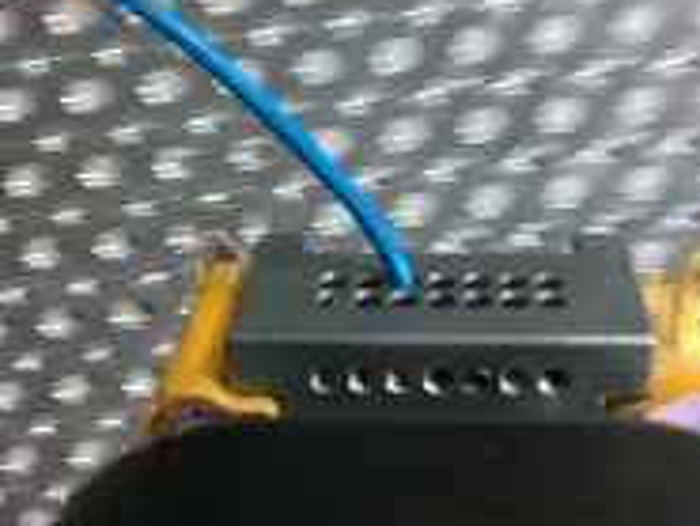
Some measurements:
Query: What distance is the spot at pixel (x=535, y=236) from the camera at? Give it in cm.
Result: 32.1 cm
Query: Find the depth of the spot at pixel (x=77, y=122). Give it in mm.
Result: 306 mm
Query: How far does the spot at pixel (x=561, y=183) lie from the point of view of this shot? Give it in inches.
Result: 12.4 in
